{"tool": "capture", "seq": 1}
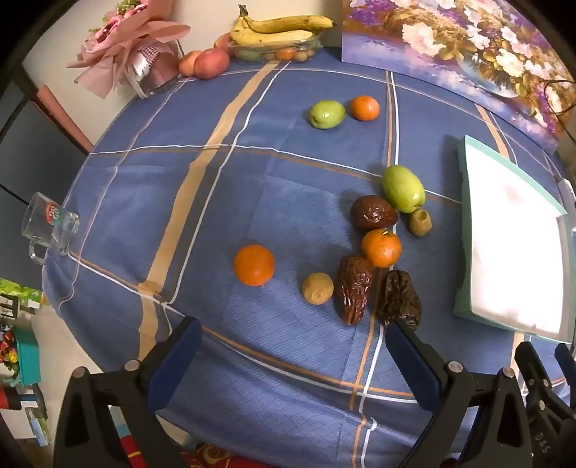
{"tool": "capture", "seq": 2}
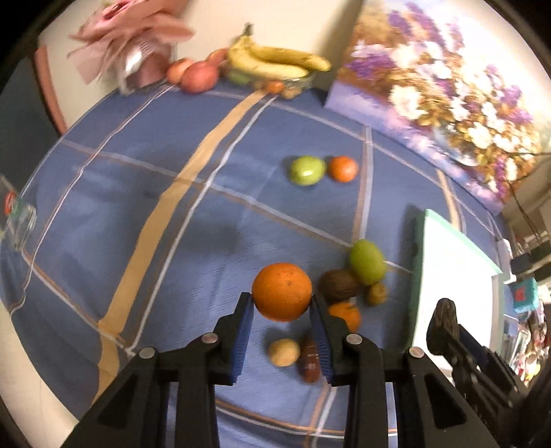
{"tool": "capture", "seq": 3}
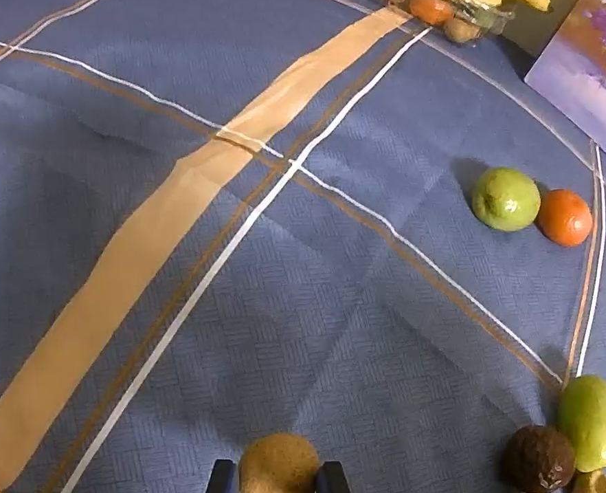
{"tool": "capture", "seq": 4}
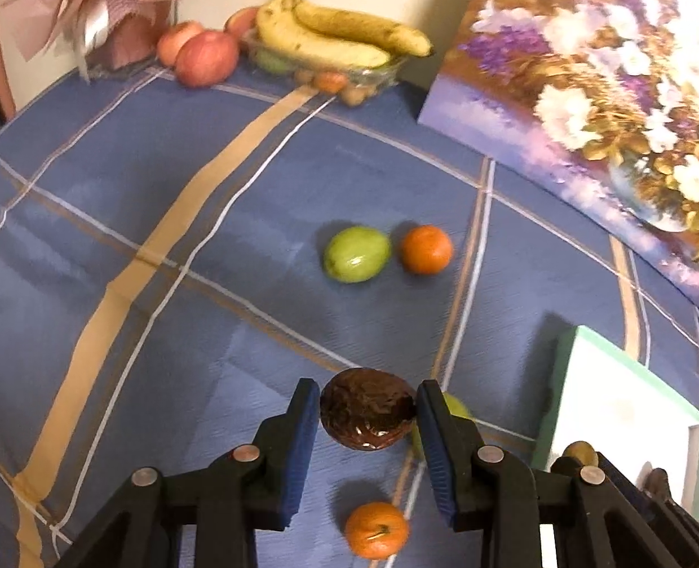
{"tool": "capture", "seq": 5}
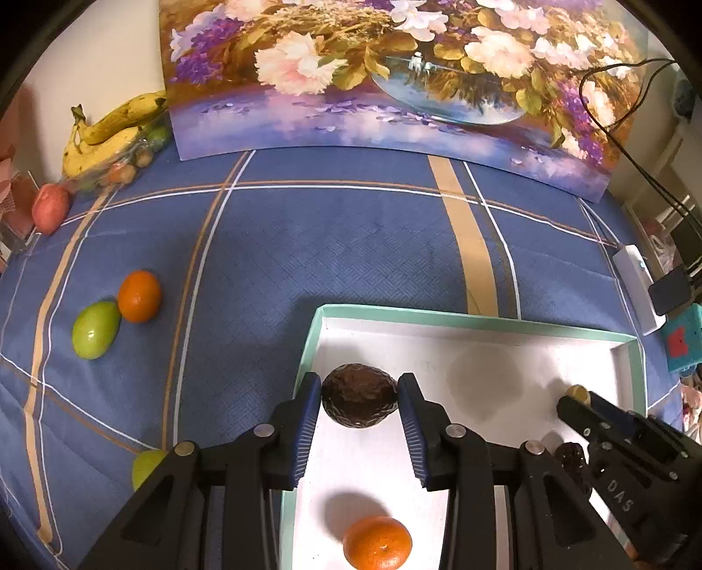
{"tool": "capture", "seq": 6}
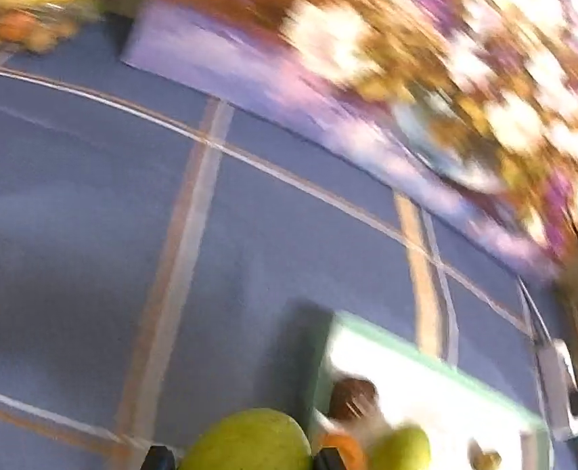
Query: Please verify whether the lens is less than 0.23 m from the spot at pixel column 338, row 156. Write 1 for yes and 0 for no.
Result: 0
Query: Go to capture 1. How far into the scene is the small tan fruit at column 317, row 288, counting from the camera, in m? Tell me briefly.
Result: Around 0.174 m.
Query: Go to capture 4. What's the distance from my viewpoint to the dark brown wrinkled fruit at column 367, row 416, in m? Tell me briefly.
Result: About 0.111 m from the camera.
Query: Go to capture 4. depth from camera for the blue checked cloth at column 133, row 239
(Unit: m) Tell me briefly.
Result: 0.229 m, roughly.
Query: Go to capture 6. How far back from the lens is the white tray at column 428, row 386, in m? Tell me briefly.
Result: Somewhere near 0.300 m.
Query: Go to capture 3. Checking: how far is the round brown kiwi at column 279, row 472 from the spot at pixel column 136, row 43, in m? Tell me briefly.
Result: About 0.272 m.
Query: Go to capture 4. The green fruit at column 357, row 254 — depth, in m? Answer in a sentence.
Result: Its depth is about 0.229 m.
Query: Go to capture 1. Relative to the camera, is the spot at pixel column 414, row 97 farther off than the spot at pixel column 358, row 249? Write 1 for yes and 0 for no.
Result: 1
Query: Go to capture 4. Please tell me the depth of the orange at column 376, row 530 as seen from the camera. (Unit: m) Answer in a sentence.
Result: Its depth is about 0.149 m.
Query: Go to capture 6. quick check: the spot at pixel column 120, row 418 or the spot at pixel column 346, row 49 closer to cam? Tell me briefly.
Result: Closer: the spot at pixel column 120, row 418
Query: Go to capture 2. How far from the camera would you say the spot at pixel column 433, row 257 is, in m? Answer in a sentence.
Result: I'd say 0.258 m.
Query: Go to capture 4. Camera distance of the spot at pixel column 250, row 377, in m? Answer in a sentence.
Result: It's 0.202 m away.
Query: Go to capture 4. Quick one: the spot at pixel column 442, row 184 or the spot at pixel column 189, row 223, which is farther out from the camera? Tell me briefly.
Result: Farther: the spot at pixel column 442, row 184
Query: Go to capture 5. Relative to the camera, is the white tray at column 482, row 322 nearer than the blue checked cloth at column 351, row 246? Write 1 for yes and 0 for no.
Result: 1
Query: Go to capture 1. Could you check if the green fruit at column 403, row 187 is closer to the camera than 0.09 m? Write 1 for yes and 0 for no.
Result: 0
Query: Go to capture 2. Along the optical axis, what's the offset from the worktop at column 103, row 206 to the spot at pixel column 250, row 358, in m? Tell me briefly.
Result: Close to -0.027 m.
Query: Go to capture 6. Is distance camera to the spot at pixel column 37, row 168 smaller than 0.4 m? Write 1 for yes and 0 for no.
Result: 1
